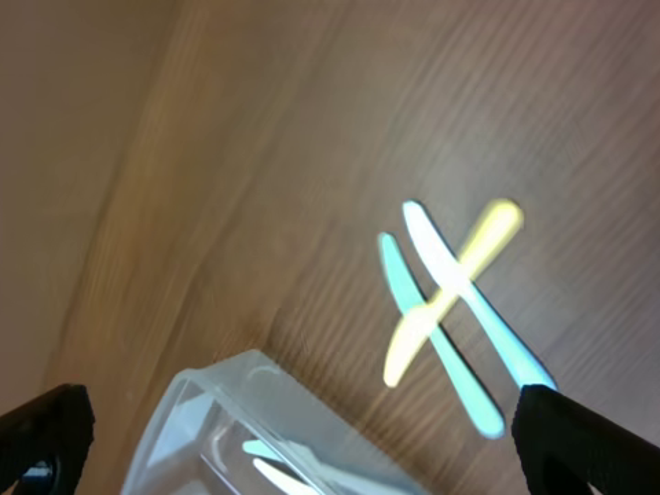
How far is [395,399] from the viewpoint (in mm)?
384

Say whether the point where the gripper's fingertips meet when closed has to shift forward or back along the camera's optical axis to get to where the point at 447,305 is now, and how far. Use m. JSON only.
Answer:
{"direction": "forward", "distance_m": 0.262}

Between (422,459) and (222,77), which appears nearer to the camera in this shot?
(422,459)

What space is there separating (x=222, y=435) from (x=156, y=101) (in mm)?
365

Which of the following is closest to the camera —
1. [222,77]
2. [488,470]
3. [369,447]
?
[488,470]

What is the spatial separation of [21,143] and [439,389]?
16.67 inches

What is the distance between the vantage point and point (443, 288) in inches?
14.05

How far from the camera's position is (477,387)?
354 millimetres

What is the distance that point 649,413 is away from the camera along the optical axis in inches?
12.17

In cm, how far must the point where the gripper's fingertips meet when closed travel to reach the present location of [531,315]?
28.3

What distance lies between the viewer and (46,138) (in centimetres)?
39.9

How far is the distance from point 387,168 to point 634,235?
17.3cm

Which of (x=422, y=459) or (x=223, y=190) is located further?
(x=223, y=190)

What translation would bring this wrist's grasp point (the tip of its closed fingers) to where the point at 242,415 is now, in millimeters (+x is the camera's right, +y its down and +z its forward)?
(-59, 93, 240)

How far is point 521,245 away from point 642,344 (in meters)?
0.097

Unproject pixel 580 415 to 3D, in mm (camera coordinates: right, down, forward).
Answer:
(42, 28, 78)

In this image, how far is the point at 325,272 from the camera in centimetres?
39.9

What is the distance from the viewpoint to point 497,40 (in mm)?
322

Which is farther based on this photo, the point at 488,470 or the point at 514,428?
the point at 488,470

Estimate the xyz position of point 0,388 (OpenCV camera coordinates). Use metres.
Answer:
(-0.433, 0.185, 0.550)

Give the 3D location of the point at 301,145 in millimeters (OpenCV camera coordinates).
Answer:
(-26, -91, 395)

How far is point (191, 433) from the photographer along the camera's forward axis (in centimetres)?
44.6

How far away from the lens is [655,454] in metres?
0.066

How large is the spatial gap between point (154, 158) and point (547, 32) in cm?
37.7

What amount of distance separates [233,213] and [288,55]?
15.5 cm

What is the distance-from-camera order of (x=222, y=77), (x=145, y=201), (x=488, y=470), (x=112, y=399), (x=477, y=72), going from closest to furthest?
(x=477, y=72) → (x=488, y=470) → (x=222, y=77) → (x=145, y=201) → (x=112, y=399)

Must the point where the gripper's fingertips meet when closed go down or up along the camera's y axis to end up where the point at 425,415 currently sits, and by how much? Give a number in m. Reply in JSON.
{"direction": "down", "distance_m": 0.104}
